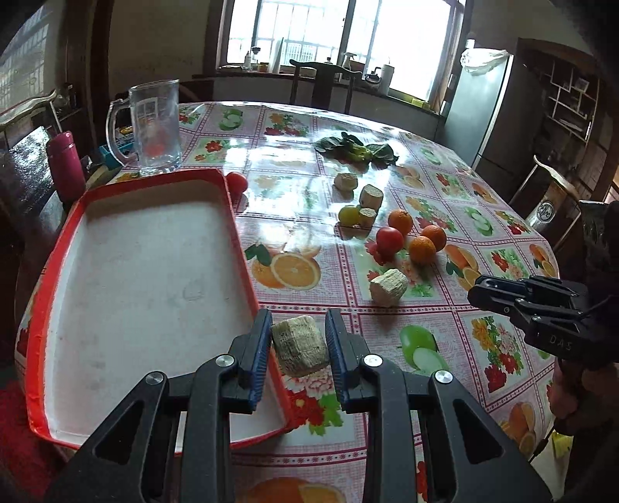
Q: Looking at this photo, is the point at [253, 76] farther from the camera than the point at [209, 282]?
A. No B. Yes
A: B
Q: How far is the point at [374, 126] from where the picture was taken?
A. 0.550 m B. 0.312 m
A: A
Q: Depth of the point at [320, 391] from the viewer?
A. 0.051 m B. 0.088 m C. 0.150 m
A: C
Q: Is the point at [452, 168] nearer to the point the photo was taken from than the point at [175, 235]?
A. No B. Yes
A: A
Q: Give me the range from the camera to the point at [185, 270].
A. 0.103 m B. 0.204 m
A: B
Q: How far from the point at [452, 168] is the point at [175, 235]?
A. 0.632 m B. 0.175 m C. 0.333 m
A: A
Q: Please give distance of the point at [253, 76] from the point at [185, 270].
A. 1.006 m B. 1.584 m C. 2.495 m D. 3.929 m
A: B
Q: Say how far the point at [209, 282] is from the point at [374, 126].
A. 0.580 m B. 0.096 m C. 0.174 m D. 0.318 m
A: A
